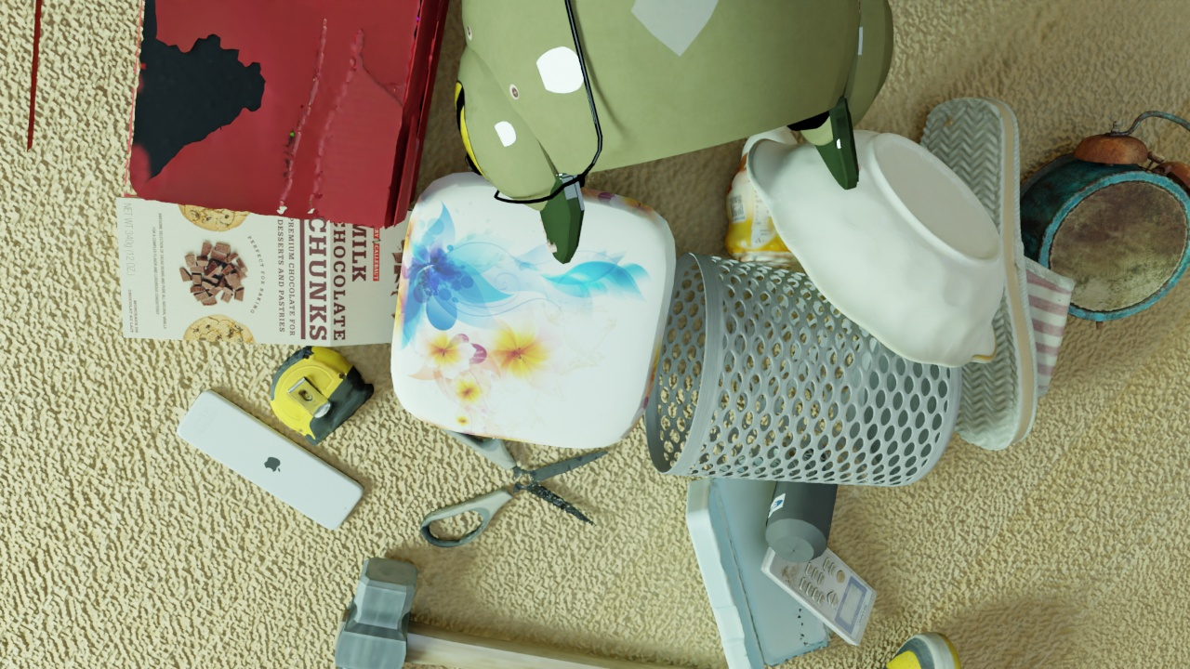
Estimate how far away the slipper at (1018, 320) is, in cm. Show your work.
Opposite edges: (983, 98), (1025, 438)
Physical span parallel to the image plane ≈ 25.6 cm
Apparent span = √((1025 − 983)² + (438 − 98)²) = 343 px
Focal length ≈ 850 px
Distance from the camera = focal length × physical span ÷ apparent span = 850 × 25.6 ÷ 343 = 63.4 cm
